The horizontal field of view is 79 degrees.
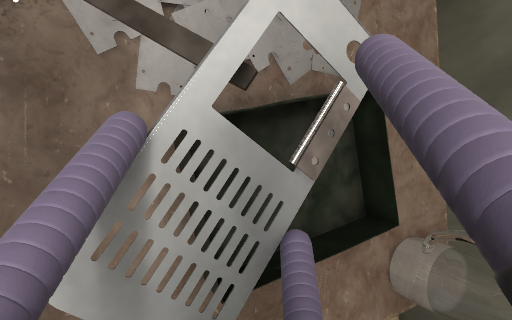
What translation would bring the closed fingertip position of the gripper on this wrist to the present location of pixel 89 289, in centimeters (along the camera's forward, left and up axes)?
(-1.5, 7.1, -5.8)

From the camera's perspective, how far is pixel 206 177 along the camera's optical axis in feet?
0.476

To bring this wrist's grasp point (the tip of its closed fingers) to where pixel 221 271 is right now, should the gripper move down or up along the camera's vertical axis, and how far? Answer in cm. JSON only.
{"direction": "down", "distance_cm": 5.9}

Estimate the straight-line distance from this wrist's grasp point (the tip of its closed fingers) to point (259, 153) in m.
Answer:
0.016

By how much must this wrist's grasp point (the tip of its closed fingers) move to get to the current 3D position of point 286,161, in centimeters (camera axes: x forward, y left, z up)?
(33.0, -4.2, -0.8)

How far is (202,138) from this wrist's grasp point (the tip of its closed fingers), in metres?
0.029

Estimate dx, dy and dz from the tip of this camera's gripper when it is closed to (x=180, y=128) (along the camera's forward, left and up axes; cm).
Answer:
(-0.2, 3.8, 0.9)

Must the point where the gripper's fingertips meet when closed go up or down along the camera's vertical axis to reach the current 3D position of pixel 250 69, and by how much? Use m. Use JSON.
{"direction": "up", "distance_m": 0.046}

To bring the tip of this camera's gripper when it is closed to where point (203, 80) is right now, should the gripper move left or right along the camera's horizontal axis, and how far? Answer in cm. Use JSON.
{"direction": "left", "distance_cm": 2.8}

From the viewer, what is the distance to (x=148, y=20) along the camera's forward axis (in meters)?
0.194

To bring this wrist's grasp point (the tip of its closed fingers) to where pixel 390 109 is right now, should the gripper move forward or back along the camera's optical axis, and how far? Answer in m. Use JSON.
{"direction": "back", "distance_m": 0.063}

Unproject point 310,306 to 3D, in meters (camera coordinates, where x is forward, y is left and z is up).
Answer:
(0.129, -0.023, -0.061)

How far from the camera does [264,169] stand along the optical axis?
0.158m

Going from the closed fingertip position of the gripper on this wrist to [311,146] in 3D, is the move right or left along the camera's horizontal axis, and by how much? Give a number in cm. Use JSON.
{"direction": "right", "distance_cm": 2.6}

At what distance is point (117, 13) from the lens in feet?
0.655

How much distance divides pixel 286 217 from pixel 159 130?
0.257 feet

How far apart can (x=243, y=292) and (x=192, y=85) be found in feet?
0.340

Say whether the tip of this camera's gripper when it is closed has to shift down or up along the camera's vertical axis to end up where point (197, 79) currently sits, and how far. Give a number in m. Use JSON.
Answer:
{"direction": "up", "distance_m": 0.032}

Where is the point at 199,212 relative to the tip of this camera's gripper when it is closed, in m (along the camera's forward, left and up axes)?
(0.003, 0.030, -0.030)

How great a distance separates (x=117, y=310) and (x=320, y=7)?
7.02 inches
